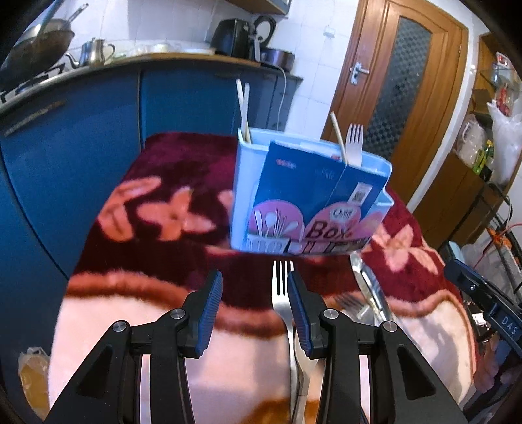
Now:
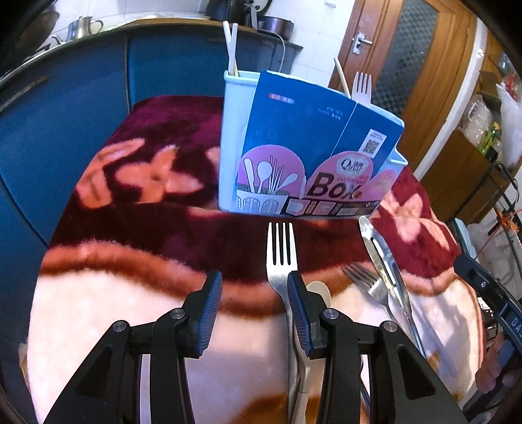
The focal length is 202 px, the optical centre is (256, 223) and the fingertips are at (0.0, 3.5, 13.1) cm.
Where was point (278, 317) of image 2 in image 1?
[281, 337]
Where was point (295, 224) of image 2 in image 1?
[295, 261]
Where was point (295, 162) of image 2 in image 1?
[296, 213]
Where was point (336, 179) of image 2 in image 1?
[329, 225]
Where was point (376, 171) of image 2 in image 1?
[364, 214]
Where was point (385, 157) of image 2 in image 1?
[372, 202]
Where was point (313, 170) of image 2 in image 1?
[310, 218]
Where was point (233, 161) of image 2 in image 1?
[245, 211]
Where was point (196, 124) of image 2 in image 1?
[207, 165]
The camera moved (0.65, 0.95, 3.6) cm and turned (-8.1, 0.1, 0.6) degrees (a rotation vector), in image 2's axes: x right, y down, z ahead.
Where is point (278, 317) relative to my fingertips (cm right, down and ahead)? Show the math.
In image 1: (281, 337)
Lens distortion: too large to triangulate
Depth by eye ≈ 12.6 cm
Right of the camera ≈ 1.5 cm
Down from the camera ≈ 6.4 cm
From the fingertips = (right, down, depth) - fingertips = (1.5, 6.4, 12.6) - (0.0, 3.5, 13.1) = (1.5, 2.9, -0.5) cm
Between the fingers? no
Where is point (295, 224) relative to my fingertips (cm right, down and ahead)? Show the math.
In image 1: (295, 261)
Lens distortion: small
Without the rotation = (295, 261) rotated by (8.1, -0.1, -0.6) degrees = (294, 232)
Parallax in y = 232 - 224 = 8 px, too small to triangulate
Depth by eye ≈ 18.1 cm
Right of the camera = (x - centre x) * depth / focal length = (295 - 256) * 18.1 / 202 = 3.5 cm
Down from the camera = (y - centre y) * depth / focal length = (224 - 223) * 18.1 / 202 = 0.1 cm
From the fingertips = (right, down, depth) - fingertips = (3.5, 0.1, 18.1) - (0.0, 3.5, 13.1) = (3.5, -3.4, 5.0) cm
Between the fingers? no
